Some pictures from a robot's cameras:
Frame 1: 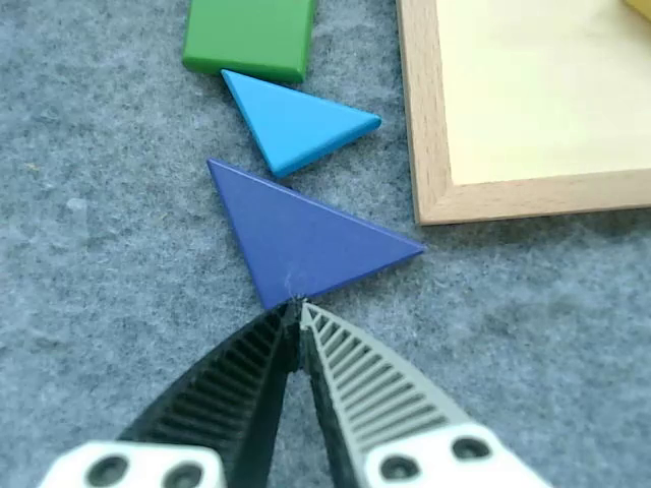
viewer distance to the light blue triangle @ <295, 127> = 12.7 centimetres
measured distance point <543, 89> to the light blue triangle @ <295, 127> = 7.0 centimetres
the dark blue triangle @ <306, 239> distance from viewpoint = 12.4 centimetres
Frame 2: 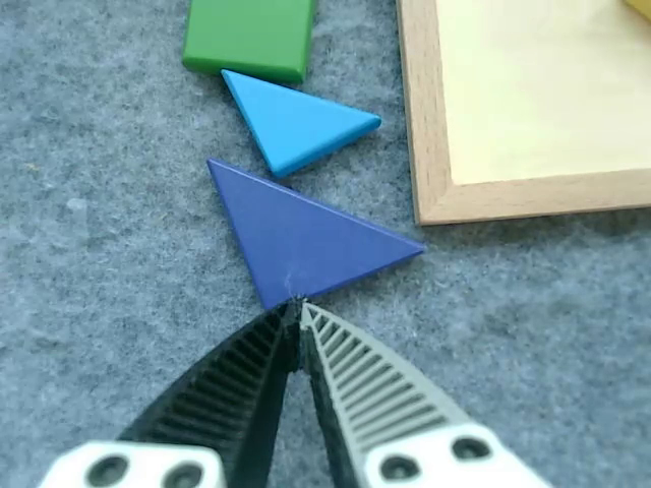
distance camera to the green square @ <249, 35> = 12.9 centimetres
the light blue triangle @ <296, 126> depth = 12.7 centimetres
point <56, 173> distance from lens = 13.8 centimetres
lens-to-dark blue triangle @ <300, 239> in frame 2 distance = 12.4 centimetres
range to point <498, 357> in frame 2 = 12.8 centimetres
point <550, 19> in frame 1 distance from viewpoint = 13.0 centimetres
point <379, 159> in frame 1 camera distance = 13.3 centimetres
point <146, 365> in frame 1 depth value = 13.4 centimetres
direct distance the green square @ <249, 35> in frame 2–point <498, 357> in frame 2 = 11.3 centimetres
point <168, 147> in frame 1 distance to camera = 13.7 centimetres
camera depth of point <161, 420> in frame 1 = 8.3 centimetres
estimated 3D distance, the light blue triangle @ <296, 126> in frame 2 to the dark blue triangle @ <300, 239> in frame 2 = 3.1 centimetres
